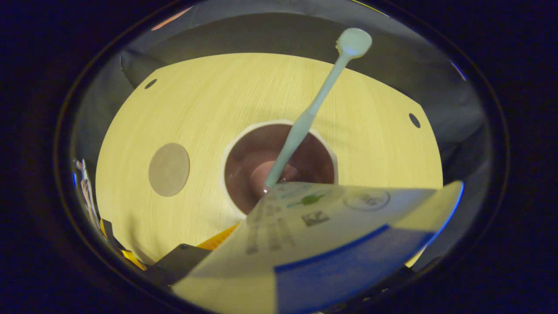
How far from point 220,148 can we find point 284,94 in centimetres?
15.4

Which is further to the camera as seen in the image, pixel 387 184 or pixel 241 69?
pixel 241 69

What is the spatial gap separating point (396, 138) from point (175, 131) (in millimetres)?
452

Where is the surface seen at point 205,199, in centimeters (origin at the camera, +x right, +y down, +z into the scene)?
(-10.8, 6.3, 17.3)

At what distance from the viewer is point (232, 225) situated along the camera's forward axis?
168mm

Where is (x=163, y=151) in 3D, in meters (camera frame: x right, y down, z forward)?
(-0.210, -0.020, 0.184)

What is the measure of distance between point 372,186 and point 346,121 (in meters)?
0.139

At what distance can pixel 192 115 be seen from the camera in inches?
8.07

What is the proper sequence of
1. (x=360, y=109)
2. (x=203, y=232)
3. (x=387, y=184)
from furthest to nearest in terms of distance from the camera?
(x=360, y=109)
(x=387, y=184)
(x=203, y=232)

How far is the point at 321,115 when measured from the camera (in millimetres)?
226

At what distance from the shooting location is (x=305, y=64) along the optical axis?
268 mm

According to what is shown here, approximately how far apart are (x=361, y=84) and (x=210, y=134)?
1.224 ft

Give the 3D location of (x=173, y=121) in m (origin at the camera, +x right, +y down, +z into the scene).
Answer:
(-0.208, -0.087, 0.200)

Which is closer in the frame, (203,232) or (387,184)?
(203,232)

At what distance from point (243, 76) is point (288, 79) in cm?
9.6

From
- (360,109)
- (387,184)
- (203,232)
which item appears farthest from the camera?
(360,109)

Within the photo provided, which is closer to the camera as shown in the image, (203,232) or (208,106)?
(203,232)

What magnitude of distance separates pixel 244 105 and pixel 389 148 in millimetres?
291

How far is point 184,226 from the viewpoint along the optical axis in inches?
6.19

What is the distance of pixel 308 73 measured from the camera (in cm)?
25.7

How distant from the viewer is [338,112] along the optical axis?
230 mm

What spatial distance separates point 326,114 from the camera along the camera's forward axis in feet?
0.746

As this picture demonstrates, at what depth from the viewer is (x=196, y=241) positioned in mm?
153
